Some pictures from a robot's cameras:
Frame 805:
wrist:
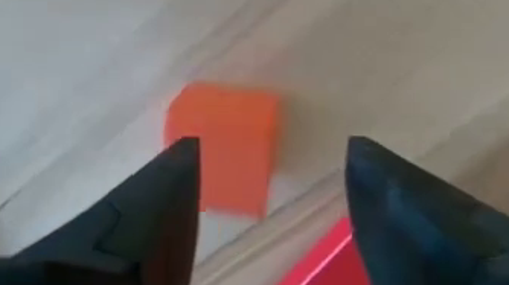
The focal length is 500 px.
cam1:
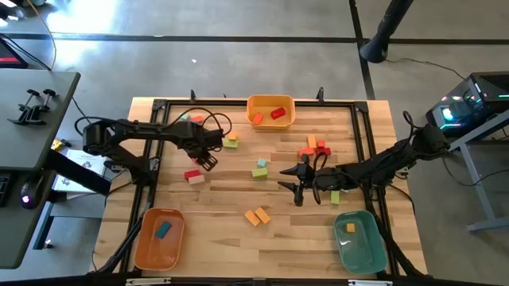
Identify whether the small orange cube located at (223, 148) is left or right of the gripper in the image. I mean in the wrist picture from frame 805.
left
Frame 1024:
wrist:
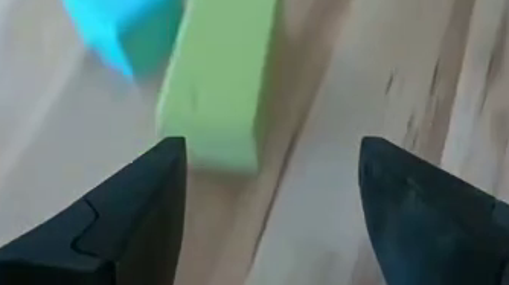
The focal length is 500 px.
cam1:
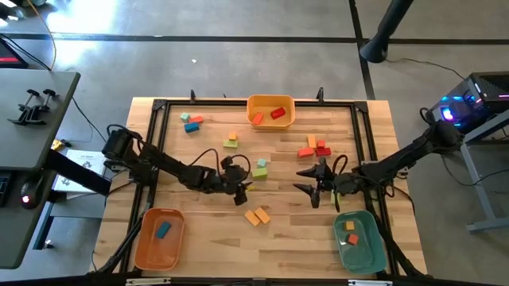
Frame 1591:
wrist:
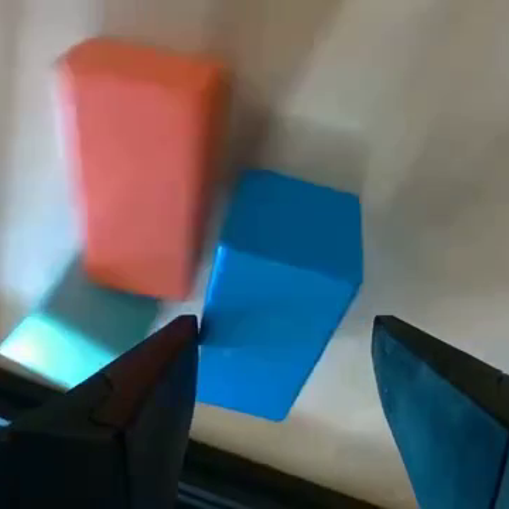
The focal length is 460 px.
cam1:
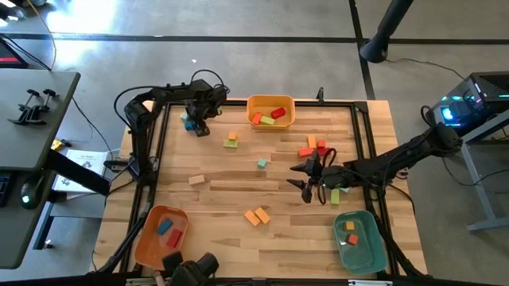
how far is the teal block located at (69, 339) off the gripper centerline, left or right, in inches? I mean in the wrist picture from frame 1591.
2 left
